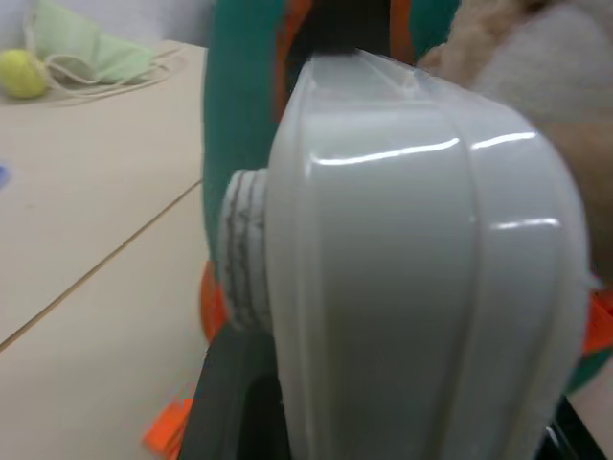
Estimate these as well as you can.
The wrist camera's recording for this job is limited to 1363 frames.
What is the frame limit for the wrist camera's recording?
The recording is limited to 1363 frames.
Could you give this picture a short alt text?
A glossy white object with a ridged round end fills the view in front of a pale surface, with a pale green face mask and a yellow-green ball behind.
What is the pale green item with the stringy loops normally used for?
Covering the nose and mouth.
Is the point at (421, 288) or is pixel (103, 269) the farther one from the camera?
pixel (103, 269)
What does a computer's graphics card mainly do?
Renders images for the display.
nearer the camera? pixel (246, 250) or pixel (63, 59)
pixel (246, 250)
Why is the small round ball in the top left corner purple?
It isn't purple; it's yellow-green.
